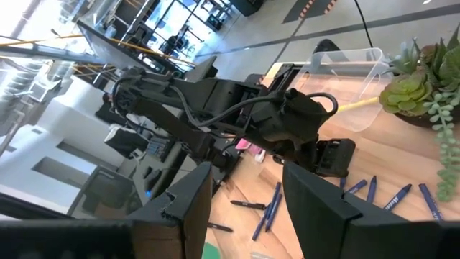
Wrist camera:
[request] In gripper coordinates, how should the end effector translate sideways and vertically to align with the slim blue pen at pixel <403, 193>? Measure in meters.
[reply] right by 0.241 meters and down by 0.143 meters
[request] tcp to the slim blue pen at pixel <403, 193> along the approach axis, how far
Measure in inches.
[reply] around 7.2 inches
